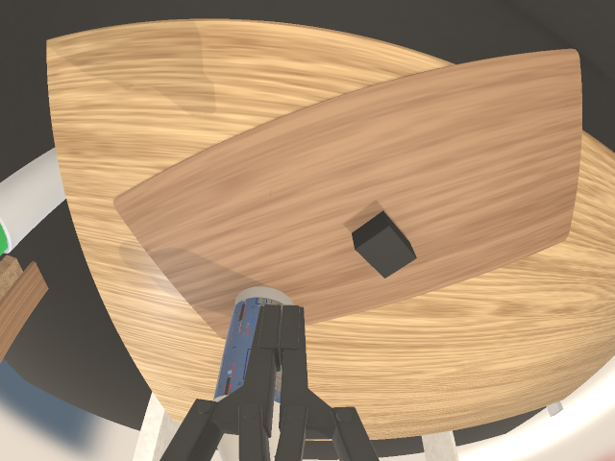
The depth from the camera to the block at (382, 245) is 23.0cm.
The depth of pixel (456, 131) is 19.7cm.
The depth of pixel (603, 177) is 20.8cm.
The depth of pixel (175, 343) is 36.5cm.
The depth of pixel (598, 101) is 68.8cm.
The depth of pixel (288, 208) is 23.9cm.
